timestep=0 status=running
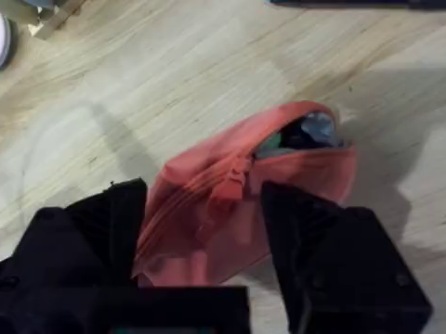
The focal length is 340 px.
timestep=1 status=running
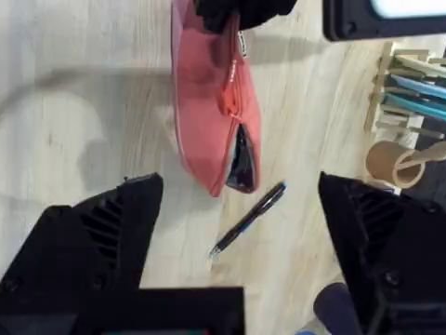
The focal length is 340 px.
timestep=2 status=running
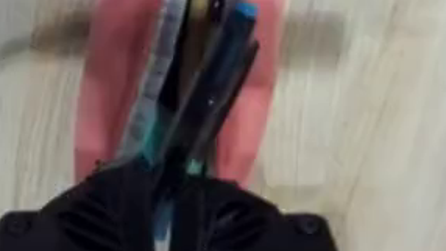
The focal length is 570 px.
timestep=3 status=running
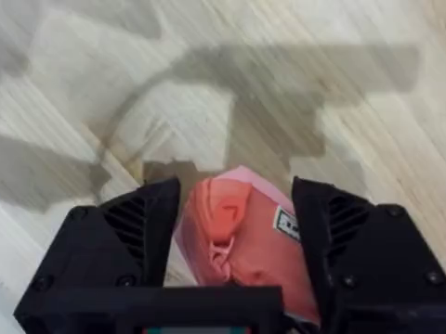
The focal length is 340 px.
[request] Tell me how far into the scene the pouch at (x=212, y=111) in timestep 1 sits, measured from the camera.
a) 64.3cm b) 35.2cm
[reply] b
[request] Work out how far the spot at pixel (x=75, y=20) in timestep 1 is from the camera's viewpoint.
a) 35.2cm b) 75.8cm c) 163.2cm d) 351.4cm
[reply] a
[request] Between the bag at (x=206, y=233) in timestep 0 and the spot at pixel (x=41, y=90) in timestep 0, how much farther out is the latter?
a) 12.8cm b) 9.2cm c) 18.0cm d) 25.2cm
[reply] a
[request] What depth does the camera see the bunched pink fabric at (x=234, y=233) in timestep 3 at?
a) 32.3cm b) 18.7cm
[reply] b
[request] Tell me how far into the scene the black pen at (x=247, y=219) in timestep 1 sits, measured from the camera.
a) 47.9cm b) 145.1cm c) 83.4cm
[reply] a
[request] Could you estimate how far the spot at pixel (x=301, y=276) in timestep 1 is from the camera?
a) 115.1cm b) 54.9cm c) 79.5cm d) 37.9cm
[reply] b
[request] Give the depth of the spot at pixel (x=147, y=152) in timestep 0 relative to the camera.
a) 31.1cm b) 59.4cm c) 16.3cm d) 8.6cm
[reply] a
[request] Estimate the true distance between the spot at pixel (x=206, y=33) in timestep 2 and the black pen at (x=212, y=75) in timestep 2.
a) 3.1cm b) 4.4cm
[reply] b
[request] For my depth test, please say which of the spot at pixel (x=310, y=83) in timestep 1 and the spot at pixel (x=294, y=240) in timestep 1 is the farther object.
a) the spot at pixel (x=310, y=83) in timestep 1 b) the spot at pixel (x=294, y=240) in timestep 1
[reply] b
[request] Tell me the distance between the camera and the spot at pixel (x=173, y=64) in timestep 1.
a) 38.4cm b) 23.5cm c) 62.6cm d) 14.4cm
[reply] a
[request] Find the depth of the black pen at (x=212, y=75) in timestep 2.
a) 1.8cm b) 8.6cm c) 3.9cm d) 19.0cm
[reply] d
